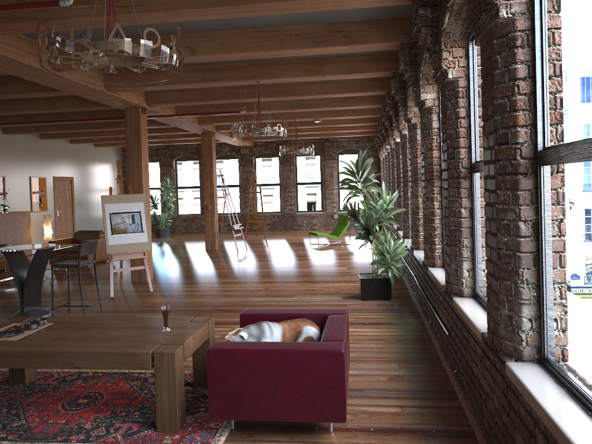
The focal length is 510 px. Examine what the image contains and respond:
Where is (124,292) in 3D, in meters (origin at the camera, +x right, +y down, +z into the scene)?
(-2.73, 1.51, 8.16)

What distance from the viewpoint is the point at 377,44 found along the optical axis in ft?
18.3

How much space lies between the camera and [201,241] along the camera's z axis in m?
15.8

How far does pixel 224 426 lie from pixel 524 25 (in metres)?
2.98

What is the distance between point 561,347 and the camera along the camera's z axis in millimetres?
2294

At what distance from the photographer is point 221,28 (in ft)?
18.8

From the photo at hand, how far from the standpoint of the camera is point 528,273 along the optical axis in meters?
2.53

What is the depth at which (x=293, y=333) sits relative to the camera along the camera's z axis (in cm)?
371

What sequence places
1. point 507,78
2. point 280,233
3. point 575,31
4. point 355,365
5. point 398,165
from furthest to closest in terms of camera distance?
point 280,233 → point 398,165 → point 355,365 → point 507,78 → point 575,31

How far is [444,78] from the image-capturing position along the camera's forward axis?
4.18m

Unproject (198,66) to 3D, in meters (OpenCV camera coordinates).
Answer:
(-1.40, -1.89, 7.34)

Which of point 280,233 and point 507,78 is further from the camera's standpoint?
point 280,233

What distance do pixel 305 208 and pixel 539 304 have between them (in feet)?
51.3

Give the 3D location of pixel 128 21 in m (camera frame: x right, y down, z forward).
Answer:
(-0.87, -0.92, 2.66)

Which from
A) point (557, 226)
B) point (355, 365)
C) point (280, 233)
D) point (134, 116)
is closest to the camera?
point (557, 226)

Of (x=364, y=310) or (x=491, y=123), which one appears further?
(x=364, y=310)

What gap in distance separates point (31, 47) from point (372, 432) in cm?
542

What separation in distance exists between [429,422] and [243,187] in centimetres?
1519

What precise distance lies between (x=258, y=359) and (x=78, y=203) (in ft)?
46.7

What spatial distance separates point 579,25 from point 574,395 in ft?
4.96

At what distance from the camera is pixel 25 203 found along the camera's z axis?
1330 centimetres

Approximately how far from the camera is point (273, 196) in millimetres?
18264

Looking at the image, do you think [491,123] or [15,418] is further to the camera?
[15,418]
